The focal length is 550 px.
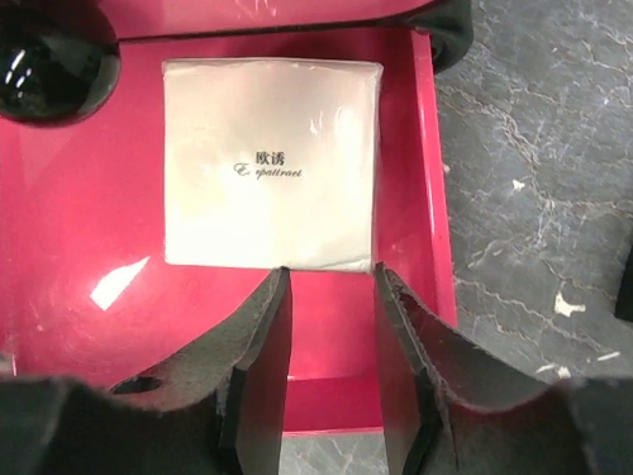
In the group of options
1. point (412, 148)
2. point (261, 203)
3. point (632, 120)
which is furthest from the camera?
point (632, 120)

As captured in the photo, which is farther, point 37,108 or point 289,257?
point 289,257

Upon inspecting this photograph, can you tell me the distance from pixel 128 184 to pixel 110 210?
1.2cm

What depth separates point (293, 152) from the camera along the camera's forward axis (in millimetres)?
137

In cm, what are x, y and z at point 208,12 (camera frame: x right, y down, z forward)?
(-2.5, -5.2, 12.4)

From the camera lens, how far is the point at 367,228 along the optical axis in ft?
0.46

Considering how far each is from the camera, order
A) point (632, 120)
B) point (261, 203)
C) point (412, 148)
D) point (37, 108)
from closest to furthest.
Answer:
point (37, 108) → point (261, 203) → point (412, 148) → point (632, 120)

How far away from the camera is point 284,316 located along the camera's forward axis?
0.395 feet

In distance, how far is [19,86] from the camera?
0.352 ft

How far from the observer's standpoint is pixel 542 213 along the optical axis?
19.2 centimetres

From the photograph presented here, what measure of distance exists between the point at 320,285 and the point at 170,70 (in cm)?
9.3

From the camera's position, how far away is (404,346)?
92 millimetres

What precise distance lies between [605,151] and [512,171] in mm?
34

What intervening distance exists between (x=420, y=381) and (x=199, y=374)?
0.103 feet

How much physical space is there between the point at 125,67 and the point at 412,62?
10.6cm

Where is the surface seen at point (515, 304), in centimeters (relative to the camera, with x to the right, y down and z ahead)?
(7.1, 2.4, 19.3)

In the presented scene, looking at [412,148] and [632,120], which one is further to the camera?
[632,120]

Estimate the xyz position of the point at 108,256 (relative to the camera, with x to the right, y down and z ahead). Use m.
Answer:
(-0.076, 0.007, 0.204)

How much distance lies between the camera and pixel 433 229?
154 millimetres

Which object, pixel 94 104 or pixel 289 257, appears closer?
pixel 94 104

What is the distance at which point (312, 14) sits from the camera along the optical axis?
0.13 m

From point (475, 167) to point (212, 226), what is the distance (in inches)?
4.00

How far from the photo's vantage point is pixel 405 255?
0.18 meters
